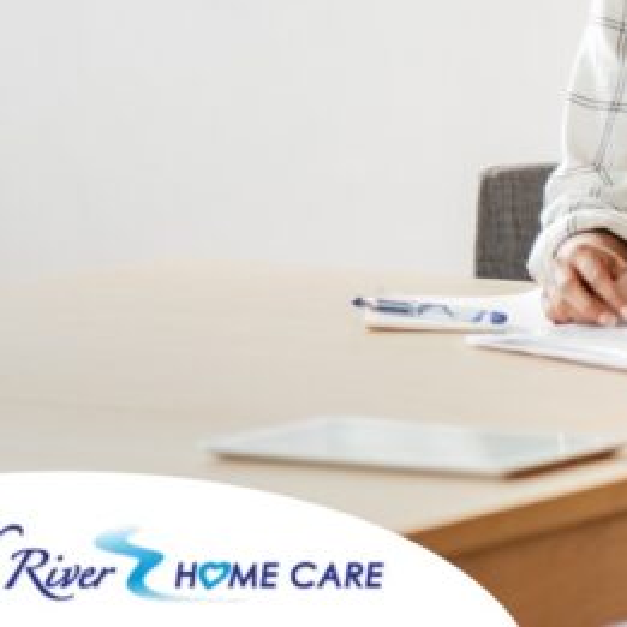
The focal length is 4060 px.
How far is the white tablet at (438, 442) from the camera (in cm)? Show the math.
Opposite edges: (227, 434), (595, 461)
Physical size parallel to the image plane ≈ 22.3 cm
Size in pixels = sqrt((595 - 227)^2 + (461 - 434)^2) = 369 px
Depth = focal length * physical size / size in pixels = 4060 * 22.3 / 369 = 245.4 cm
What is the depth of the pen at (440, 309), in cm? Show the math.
Opposite edges: (351, 303), (509, 314)
Physical size parallel to the image plane ≈ 11.3 cm
Size in pixels = sqrt((509 - 351)^2 + (314 - 303)^2) = 158 px
Depth = focal length * physical size / size in pixels = 4060 * 11.3 / 158 = 290.4 cm
